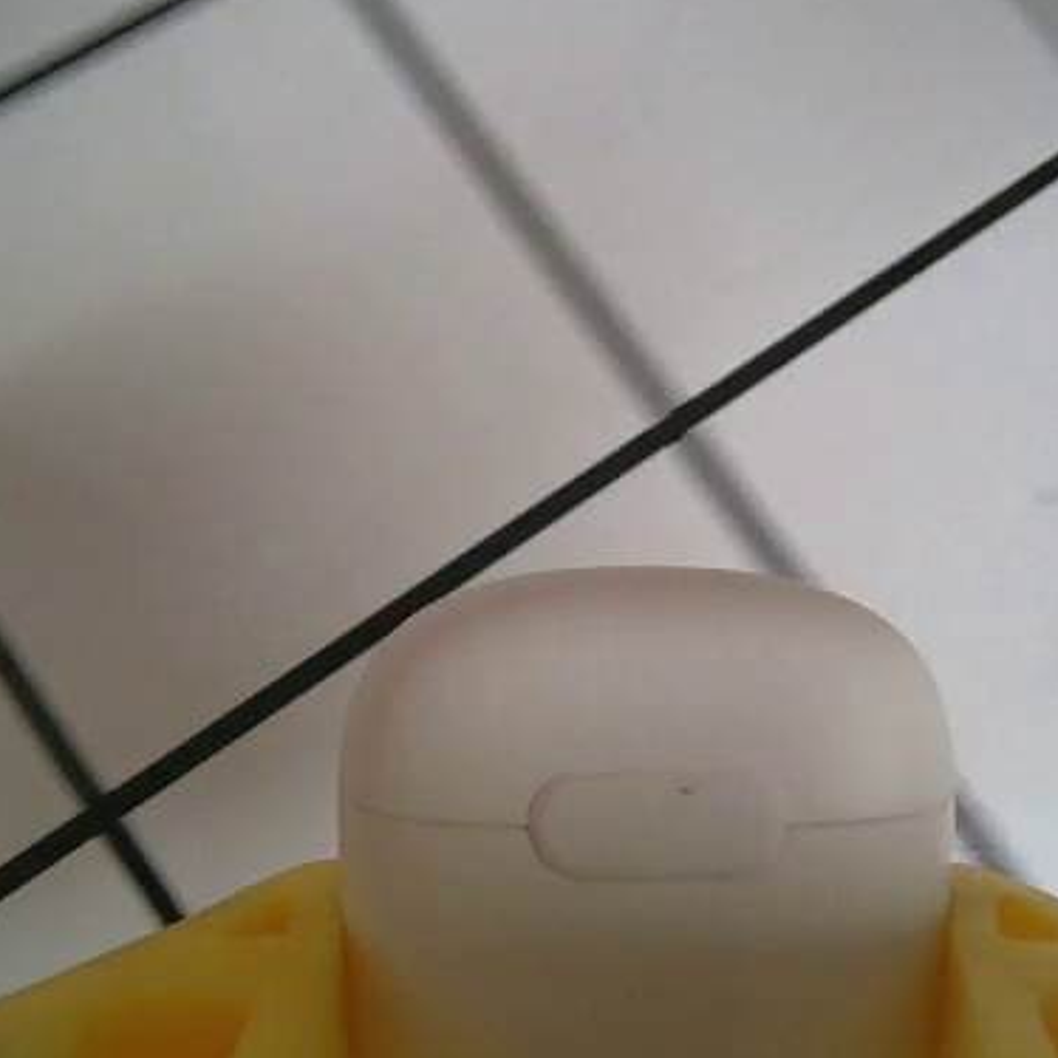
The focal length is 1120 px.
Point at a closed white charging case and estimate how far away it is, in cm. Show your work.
Position in the image: (649, 779)
Opposite edges: (343, 878), (946, 878)
Span in the image = 946 - 343 = 603 px
True span: about 4.1 cm
Distance = focal length * true span / span in the image = 1120 * 4.1 / 603 = 7.6 cm
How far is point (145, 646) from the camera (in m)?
0.16
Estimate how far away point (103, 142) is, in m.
0.17
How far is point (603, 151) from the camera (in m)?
0.18
